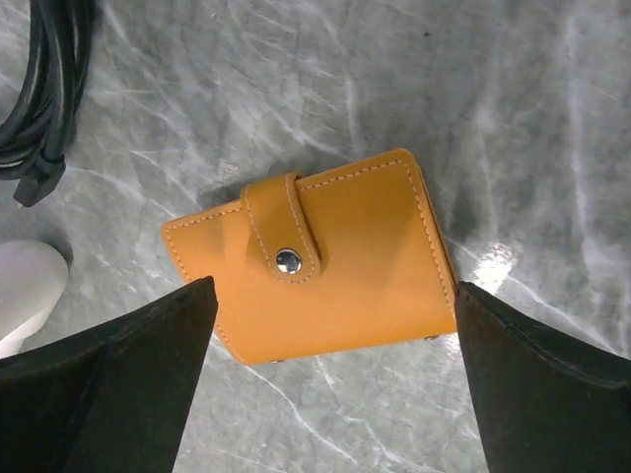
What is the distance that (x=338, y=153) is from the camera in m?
0.155

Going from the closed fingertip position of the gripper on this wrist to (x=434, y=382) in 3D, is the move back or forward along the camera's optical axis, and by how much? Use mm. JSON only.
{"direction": "forward", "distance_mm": 46}

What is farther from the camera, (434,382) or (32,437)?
(434,382)

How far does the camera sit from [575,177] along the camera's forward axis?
0.136 meters

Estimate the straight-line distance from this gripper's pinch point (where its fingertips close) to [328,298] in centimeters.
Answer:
1.7

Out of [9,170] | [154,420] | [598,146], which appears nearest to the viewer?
[154,420]

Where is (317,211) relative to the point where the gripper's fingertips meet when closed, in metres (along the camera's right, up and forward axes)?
(-0.005, 0.027, 0.000)

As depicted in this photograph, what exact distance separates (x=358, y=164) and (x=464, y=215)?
45 mm

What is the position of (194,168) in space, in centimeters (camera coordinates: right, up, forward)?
(-4.8, 2.7, 17.5)

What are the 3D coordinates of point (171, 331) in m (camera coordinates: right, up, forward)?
(-0.036, -0.024, 0.111)

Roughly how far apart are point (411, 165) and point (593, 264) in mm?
79

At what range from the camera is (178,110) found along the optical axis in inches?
6.49

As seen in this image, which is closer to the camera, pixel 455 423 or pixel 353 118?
pixel 353 118

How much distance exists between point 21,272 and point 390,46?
179 millimetres

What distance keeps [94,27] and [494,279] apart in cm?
17.5

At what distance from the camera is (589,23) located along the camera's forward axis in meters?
0.115

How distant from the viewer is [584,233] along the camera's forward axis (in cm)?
14.4

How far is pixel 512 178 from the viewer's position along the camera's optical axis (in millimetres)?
142

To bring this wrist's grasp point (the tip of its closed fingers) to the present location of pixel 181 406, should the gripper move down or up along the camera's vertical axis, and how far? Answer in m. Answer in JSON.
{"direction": "down", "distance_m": 0.028}

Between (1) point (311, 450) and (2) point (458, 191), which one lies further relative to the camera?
(1) point (311, 450)

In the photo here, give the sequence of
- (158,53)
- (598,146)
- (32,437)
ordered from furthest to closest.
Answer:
(158,53) → (598,146) → (32,437)

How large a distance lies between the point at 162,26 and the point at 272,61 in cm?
4.1

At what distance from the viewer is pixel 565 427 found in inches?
2.59

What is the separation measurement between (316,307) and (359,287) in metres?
0.020

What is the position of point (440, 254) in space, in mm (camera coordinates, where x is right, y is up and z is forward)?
(44, -6, 146)

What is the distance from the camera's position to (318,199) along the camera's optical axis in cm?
14.8

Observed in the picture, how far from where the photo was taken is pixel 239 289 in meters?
0.174
